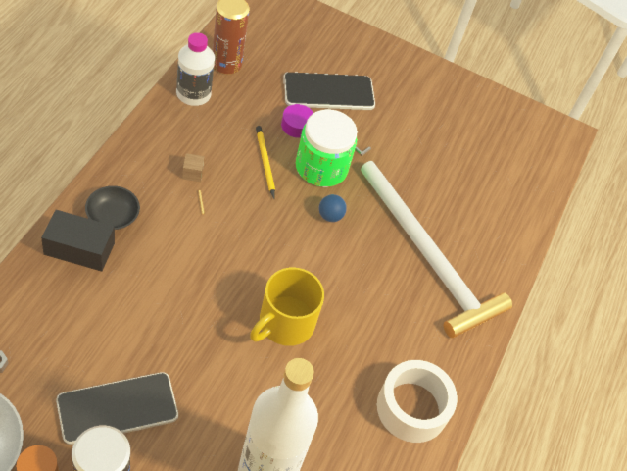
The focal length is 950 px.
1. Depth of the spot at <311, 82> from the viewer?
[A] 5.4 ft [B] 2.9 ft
A
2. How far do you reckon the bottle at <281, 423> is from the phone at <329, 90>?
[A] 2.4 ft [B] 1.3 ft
A
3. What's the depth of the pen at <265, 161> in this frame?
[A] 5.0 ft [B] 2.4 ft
A
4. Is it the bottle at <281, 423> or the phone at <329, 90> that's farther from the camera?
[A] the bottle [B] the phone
B
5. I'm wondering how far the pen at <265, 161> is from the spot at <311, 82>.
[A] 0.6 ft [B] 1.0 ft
A
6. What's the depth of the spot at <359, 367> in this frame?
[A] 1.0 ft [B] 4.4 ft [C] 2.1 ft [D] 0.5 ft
B
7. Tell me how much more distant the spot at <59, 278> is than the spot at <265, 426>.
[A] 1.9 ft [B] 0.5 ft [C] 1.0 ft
C
